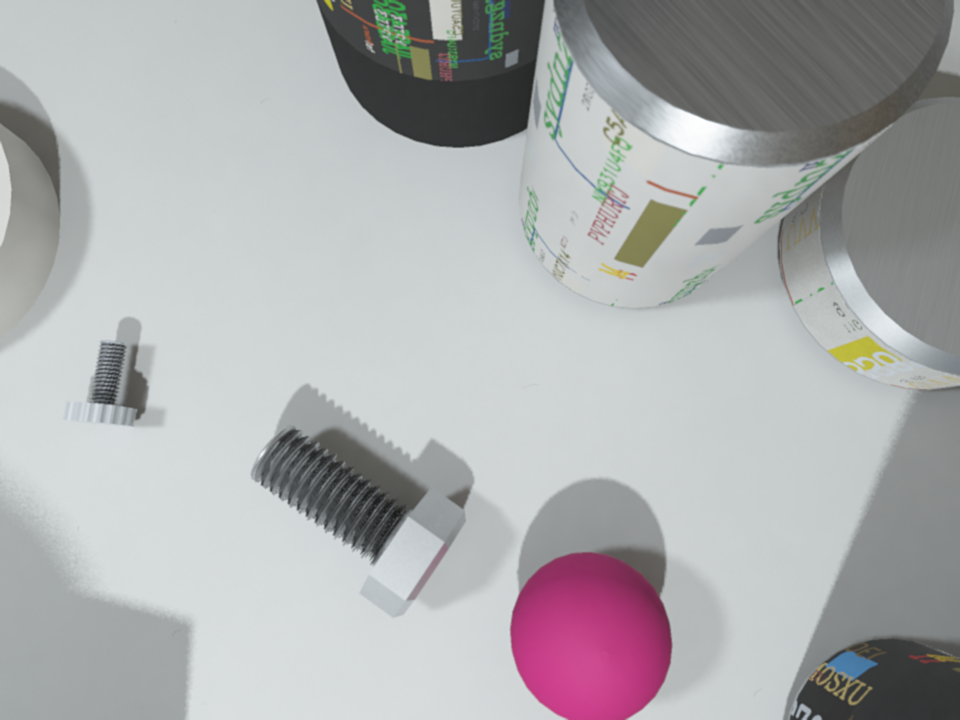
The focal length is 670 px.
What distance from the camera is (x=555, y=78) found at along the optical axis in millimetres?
134

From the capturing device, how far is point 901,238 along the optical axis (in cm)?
18.9

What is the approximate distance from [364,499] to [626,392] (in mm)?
89

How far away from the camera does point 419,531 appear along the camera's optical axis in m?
0.18

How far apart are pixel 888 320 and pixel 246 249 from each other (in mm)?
197

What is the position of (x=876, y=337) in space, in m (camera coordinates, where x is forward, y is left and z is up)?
(0.190, -0.112, 0.006)

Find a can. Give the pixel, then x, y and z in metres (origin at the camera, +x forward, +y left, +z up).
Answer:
[702,127], at (0.115, -0.038, 0.040)

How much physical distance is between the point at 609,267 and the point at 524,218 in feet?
0.14

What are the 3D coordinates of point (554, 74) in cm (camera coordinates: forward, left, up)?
(13.4, -1.5, 5.7)

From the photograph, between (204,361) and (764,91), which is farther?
(204,361)

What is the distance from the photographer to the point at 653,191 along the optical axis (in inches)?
5.33

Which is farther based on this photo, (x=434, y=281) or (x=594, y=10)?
(x=434, y=281)

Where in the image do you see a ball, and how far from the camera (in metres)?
[591,638], 0.163 metres

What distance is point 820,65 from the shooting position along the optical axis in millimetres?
116

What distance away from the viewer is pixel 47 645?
0.669ft

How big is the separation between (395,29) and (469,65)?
0.02 meters

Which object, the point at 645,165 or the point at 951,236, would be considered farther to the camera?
the point at 951,236

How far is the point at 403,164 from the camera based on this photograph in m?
0.23

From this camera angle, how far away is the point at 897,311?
18.6 centimetres
